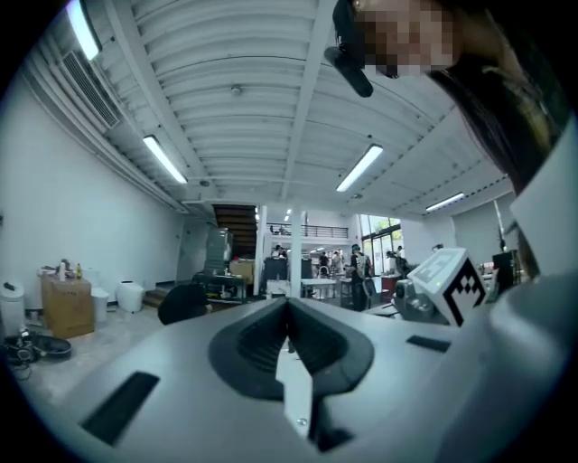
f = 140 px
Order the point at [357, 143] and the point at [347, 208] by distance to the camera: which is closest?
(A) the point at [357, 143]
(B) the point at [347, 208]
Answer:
A
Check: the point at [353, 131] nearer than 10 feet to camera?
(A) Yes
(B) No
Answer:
A
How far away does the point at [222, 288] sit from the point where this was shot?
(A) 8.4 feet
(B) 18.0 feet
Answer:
A
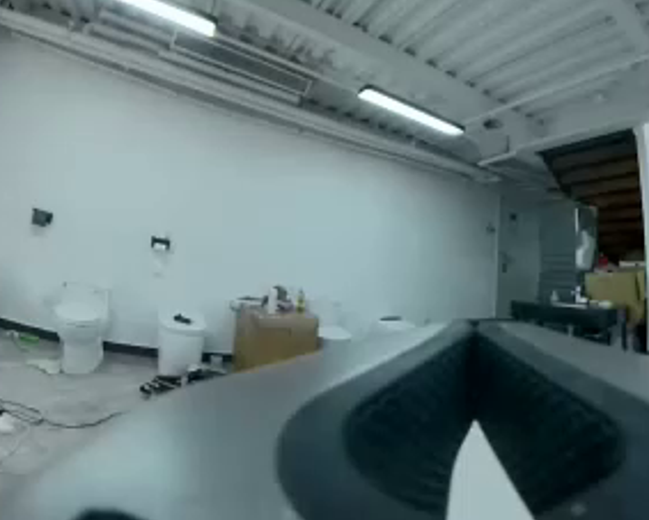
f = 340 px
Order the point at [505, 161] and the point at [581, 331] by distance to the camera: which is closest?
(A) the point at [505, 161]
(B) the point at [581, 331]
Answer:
B
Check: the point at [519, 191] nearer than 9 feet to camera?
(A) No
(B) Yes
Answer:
A
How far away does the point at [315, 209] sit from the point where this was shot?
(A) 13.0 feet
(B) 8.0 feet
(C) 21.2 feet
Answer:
A
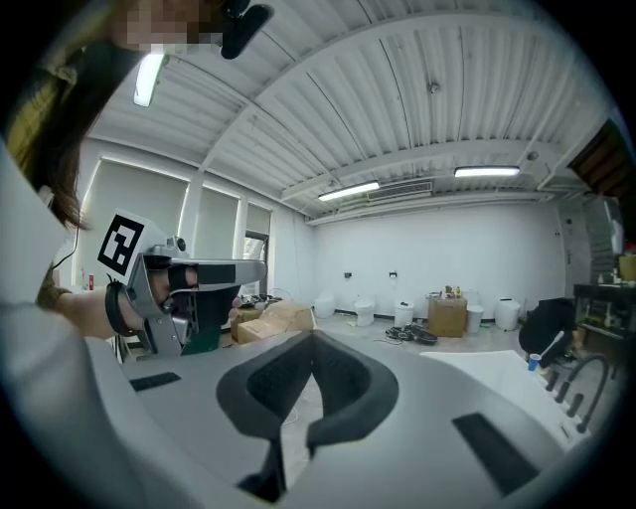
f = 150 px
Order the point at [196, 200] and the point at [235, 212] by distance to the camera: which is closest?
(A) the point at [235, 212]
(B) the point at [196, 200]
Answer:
B
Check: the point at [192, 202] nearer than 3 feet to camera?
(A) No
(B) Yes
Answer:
A
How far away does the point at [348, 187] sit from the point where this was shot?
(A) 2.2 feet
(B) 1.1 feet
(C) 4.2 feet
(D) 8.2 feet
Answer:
D
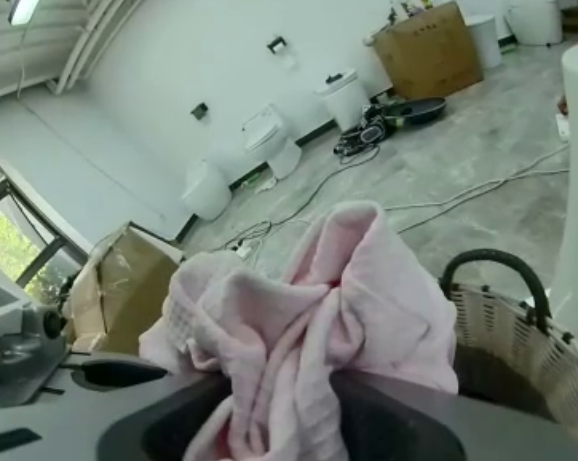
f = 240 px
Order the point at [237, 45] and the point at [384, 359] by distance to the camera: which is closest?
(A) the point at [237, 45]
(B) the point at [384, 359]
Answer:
B
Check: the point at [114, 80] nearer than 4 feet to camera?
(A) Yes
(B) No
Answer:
B
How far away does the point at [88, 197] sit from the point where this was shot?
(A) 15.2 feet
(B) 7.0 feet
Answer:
B
